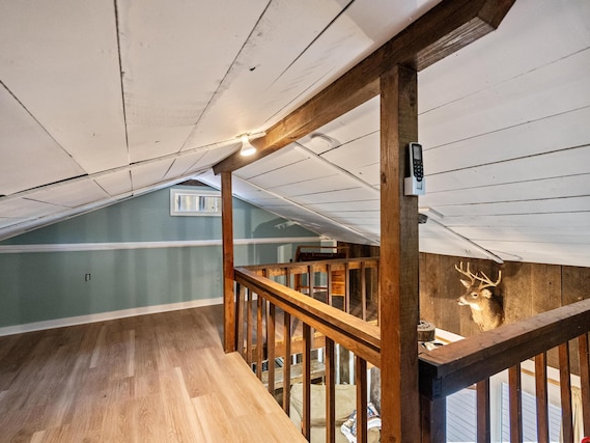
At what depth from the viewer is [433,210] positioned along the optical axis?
2.14 meters

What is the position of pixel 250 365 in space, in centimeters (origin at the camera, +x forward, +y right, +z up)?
(255, -38, -124)

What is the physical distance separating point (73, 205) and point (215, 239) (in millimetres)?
2366

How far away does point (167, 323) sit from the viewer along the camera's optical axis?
12.2ft

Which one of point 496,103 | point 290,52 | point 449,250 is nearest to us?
point 290,52

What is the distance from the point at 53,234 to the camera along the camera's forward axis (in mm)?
3634

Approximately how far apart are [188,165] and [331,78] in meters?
1.48

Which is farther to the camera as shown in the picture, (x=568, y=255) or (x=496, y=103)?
(x=568, y=255)

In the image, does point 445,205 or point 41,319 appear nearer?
point 445,205

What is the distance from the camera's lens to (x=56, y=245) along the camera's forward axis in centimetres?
364

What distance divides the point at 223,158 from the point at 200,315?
2446 millimetres

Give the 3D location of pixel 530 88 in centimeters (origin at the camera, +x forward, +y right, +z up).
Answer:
(92, 75, 42)

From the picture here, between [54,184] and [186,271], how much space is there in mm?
3349

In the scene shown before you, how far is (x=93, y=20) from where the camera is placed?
426mm

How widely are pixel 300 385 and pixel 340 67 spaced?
4265 millimetres

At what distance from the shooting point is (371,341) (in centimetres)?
103

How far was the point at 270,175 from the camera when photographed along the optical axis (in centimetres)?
281

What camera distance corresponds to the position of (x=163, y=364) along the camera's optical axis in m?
2.59

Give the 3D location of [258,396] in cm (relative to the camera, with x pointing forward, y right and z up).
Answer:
(205, -25, -121)

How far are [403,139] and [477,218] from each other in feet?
4.98

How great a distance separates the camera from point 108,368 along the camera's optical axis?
2551 mm

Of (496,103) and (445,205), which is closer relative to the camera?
(496,103)

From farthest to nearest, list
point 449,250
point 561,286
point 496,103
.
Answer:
point 449,250 → point 561,286 → point 496,103
